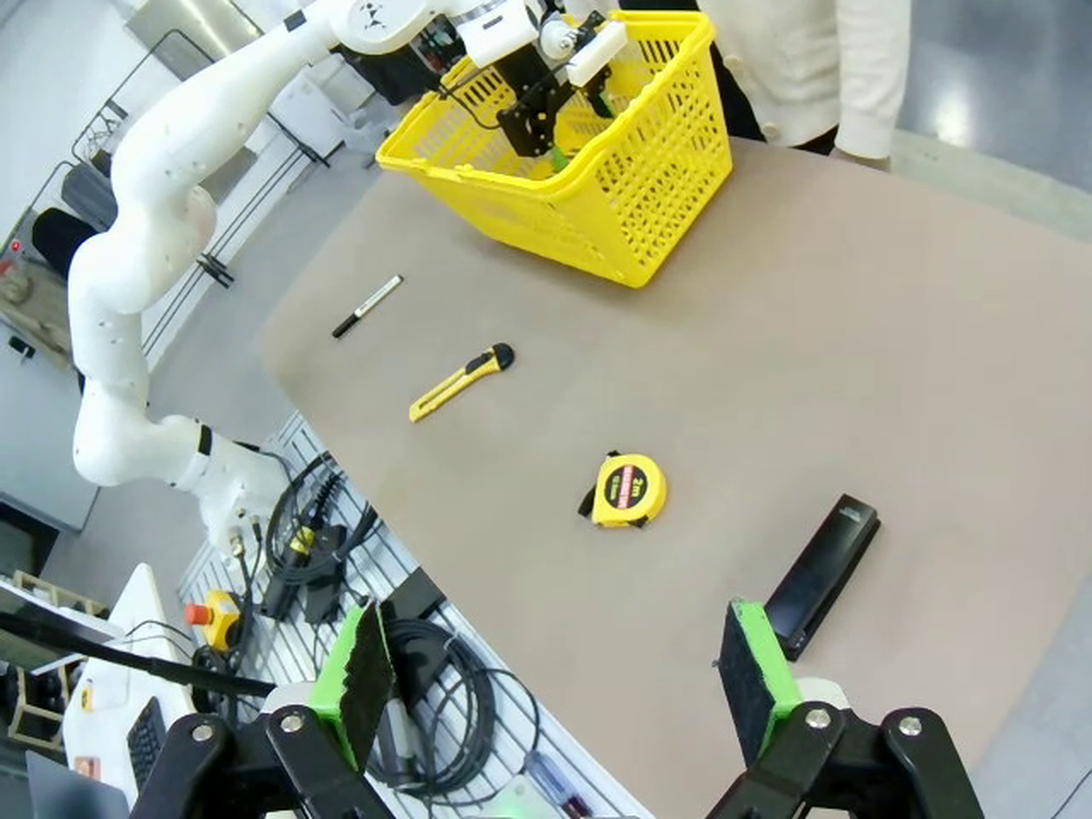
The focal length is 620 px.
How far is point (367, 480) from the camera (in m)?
0.708
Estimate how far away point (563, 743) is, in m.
0.588
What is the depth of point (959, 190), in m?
1.427
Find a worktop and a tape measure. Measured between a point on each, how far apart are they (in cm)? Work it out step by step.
Worktop: at (889, 342), depth ≈ 45.6 cm
Tape measure: at (625, 490), depth ≈ 50.2 cm
Offset across the image ≈ 25.1 cm
Depth offset = 50.2 − 45.6 = 4.6 cm
Distance = √(offset across the image² + depth offset²) = √(25.1² + 4.6²) = 25.5 cm
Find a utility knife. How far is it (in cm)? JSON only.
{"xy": [461, 381], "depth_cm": 68.6}
